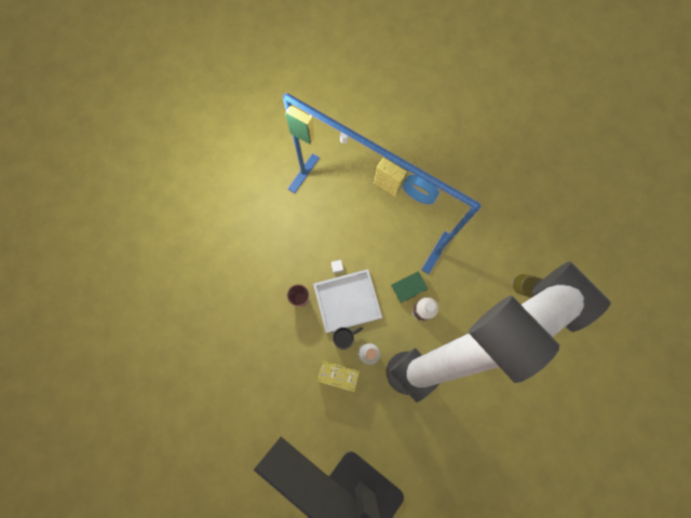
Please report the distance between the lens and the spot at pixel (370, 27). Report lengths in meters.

1.69 m

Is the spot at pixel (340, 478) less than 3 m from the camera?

Yes

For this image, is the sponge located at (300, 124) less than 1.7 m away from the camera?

Yes

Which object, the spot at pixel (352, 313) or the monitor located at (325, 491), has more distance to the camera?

The spot at pixel (352, 313)

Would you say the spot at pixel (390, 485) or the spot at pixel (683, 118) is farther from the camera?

The spot at pixel (683, 118)

